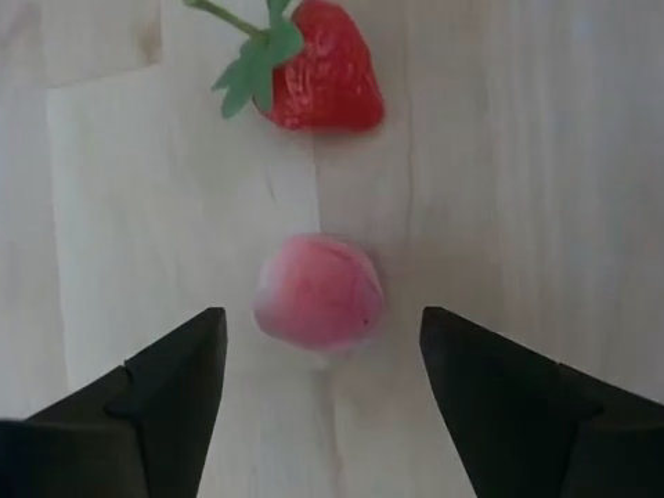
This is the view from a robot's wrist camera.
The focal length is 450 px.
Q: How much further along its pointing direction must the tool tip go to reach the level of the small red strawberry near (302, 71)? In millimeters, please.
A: roughly 15mm
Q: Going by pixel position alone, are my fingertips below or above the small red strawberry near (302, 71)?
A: below
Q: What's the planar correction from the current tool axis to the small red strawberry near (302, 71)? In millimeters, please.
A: 6mm left, 60mm up
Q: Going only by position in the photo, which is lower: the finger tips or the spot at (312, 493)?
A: the spot at (312, 493)
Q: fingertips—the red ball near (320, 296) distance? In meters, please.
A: roughly 0.010m
